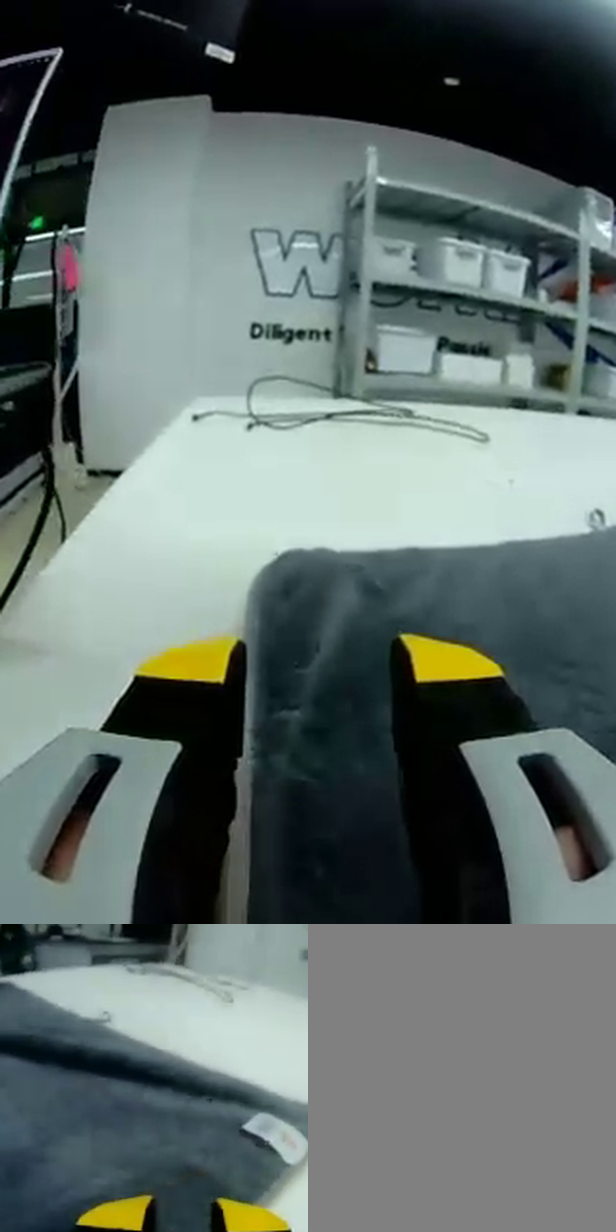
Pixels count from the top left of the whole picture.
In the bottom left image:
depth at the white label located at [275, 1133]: 215 mm
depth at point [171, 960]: 2826 mm
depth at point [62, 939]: 2487 mm
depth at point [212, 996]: 690 mm
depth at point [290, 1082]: 318 mm
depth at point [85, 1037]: 364 mm
